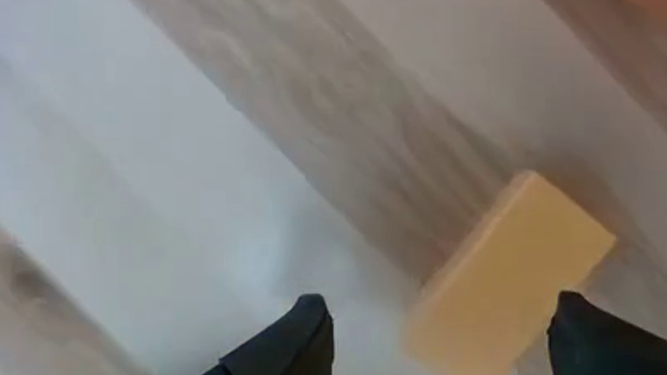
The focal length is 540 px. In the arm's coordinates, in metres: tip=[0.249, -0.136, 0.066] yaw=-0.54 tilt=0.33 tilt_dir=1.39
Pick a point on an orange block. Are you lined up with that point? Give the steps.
Orange block: pixel (510, 281)
Where the gripper would land: (444, 292)
Gap right in the image: about 0.018 m
Gap up in the image: about 0.003 m
Image right, in the arm's axes = (cos(yaw), sin(yaw)) = (cos(-0.54), sin(-0.54)) = (0.858, -0.514)
Image up, in the arm's axes = (-sin(yaw), cos(yaw)) = (0.514, 0.858)
Move = gap right * image right + gap up * image up = 0.018 * (0.858, -0.514) + 0.003 * (0.514, 0.858) = (0.017, -0.007) m
Target = tip + move = (0.249, -0.136) + (0.017, -0.007) = (0.266, -0.143) m
Distance to move = sqrt(0.017^2 + (-0.007)^2) = 0.018 m
Lined up (within 0.02 m)? 0.018 < 0.02, so yes
